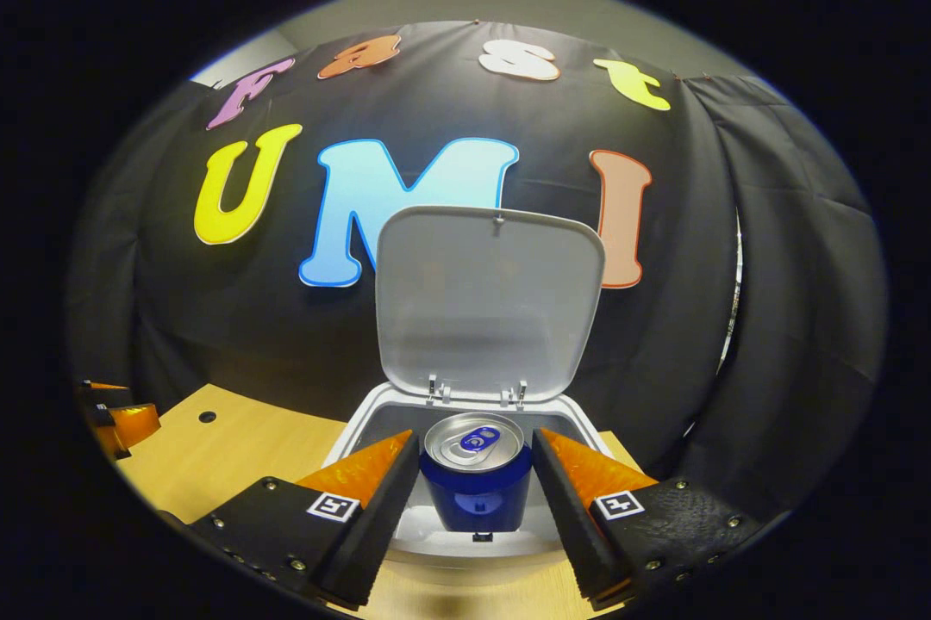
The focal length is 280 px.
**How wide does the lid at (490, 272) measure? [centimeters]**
18.1

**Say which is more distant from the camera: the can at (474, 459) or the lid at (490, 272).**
lid

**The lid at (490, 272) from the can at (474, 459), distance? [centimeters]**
14.6

